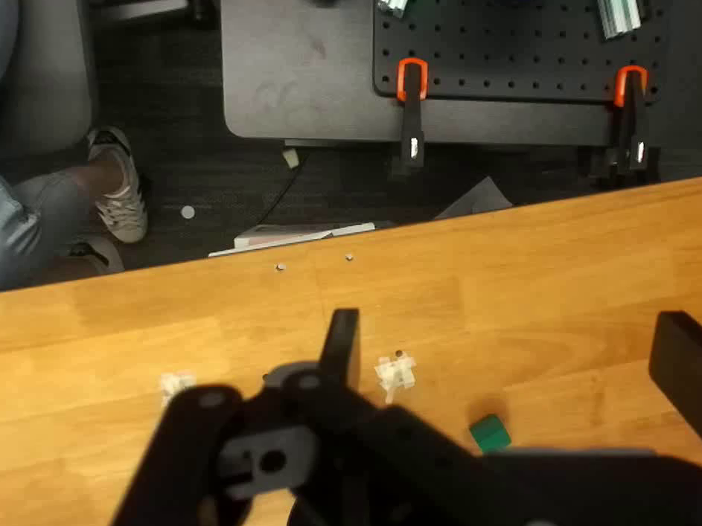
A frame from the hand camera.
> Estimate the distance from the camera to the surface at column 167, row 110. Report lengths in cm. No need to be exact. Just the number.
134
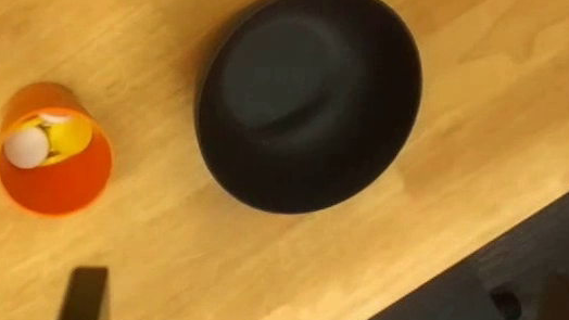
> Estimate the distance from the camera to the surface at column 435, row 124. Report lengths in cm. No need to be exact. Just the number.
69
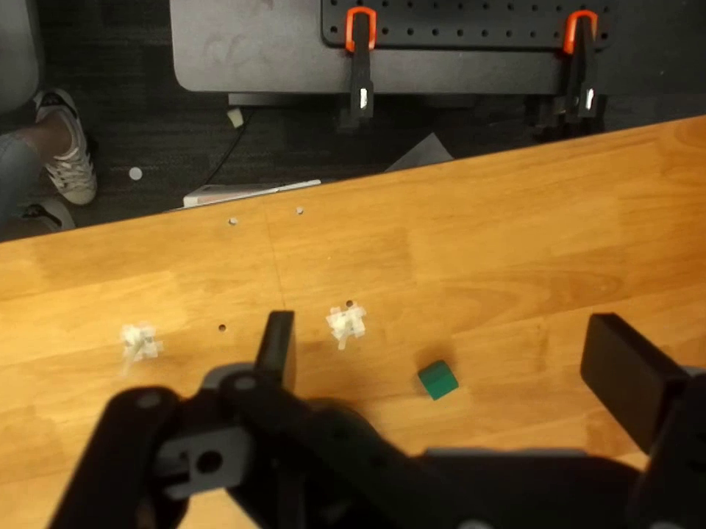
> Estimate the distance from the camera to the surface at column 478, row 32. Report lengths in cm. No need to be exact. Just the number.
54
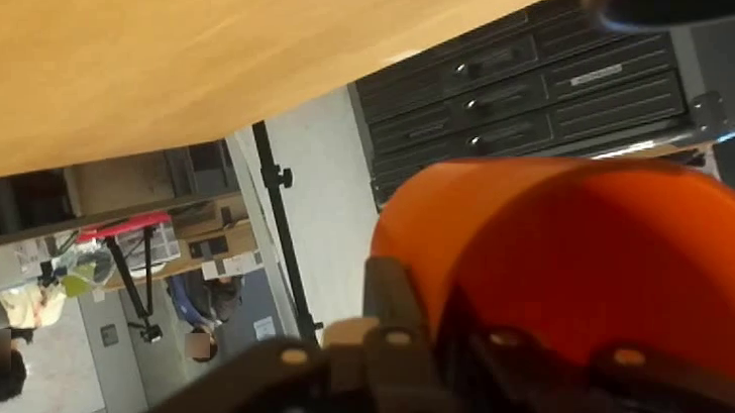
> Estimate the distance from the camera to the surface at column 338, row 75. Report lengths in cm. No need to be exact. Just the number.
55
